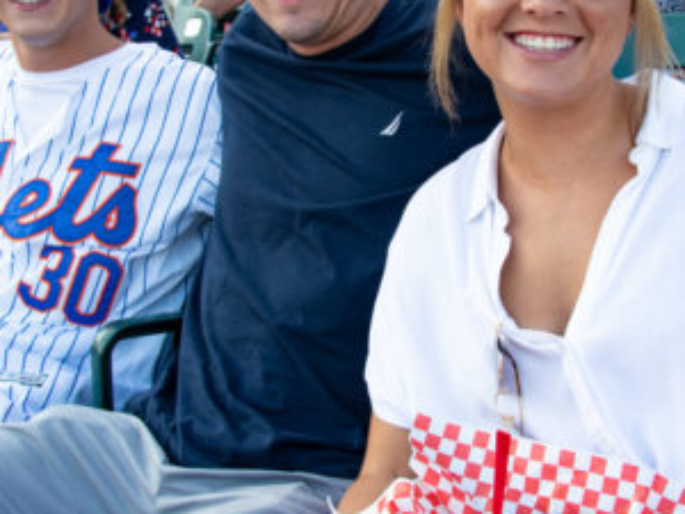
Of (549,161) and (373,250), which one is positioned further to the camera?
(373,250)

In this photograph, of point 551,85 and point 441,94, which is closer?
point 551,85

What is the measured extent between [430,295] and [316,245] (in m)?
0.38

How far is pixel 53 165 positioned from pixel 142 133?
190 mm

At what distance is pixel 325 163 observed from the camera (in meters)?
1.75

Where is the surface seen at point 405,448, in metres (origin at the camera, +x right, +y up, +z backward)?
(0.08, -0.25, -1.39)

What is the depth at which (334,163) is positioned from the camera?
5.71 ft

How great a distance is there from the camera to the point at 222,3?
16.4 ft

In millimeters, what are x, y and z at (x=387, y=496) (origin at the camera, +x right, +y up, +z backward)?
(50, -263, -1178)

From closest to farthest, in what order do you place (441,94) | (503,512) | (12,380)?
(503,512), (441,94), (12,380)

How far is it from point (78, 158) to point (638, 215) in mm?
1228

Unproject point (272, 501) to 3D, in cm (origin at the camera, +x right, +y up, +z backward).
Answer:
(-10, -36, -159)

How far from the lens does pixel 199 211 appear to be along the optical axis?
201 centimetres

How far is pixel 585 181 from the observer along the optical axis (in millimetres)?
1337

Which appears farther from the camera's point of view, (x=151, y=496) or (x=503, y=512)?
(x=151, y=496)

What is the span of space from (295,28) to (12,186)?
2.31ft

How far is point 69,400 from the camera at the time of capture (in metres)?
1.95

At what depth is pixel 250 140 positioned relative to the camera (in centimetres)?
186

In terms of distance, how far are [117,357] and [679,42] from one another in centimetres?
169

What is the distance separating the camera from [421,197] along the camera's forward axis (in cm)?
145

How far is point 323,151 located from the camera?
176 centimetres

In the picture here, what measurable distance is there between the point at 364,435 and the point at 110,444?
43 cm

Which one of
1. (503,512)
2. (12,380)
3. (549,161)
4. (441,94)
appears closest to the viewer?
(503,512)
